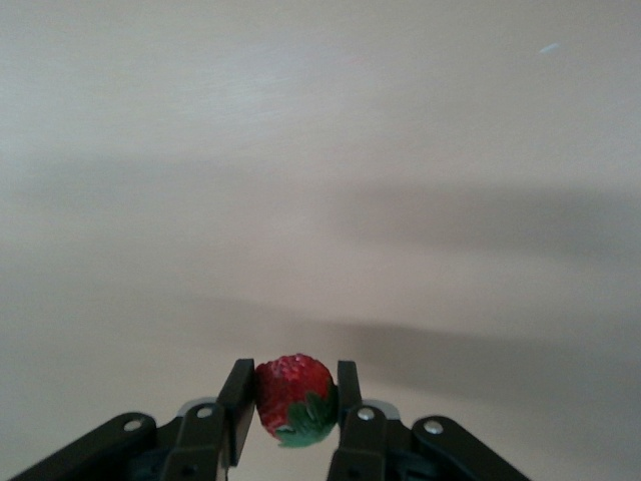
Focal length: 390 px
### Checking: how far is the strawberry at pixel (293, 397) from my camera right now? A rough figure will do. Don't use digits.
Fourteen centimetres.

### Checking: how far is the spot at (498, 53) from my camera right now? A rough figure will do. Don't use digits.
Seventeen centimetres.

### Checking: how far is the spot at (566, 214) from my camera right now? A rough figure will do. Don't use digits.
Eighteen centimetres.

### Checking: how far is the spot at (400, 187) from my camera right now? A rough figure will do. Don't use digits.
Nineteen centimetres.

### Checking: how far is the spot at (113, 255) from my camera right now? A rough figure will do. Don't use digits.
Twenty-four centimetres.

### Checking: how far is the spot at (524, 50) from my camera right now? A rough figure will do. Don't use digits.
Seventeen centimetres.

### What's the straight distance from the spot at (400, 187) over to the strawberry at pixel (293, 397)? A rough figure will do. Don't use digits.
Eleven centimetres.

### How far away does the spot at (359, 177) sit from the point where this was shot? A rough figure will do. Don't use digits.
Twenty centimetres.

